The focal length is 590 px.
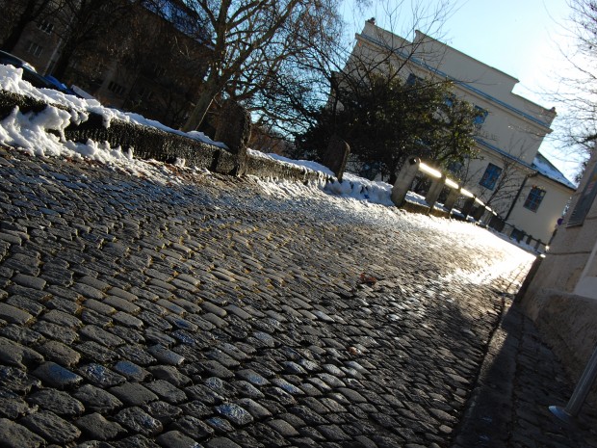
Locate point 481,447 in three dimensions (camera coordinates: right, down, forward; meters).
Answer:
(0.91, 1.10, 2.90)

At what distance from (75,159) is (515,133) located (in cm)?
4551

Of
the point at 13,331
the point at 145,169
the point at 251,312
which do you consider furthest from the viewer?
the point at 145,169

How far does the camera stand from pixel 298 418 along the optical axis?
2533 millimetres

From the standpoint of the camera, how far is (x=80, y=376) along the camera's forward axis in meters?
2.19

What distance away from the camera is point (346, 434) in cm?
257

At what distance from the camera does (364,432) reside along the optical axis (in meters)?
2.66

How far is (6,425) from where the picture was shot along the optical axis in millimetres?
1784

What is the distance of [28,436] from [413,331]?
3.35m

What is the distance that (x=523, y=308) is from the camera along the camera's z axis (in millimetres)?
7841

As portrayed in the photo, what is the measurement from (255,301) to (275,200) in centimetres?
473

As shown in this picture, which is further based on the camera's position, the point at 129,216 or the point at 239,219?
the point at 239,219

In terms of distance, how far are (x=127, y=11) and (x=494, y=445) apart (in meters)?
25.0

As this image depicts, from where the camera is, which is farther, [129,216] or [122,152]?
[122,152]

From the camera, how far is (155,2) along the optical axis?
23.7 metres

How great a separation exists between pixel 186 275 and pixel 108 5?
79.9 ft

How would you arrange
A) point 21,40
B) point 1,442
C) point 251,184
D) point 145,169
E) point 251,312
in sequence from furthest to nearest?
point 21,40
point 251,184
point 145,169
point 251,312
point 1,442

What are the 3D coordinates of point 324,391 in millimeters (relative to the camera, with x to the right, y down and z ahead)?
(127, 832, 2923)

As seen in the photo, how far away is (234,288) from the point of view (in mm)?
3988

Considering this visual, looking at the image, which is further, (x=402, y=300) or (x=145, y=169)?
(x=145, y=169)

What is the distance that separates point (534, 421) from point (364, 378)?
112 cm

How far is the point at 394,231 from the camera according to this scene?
10434 mm

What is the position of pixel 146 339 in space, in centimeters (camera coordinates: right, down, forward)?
(-70, 53, 273)
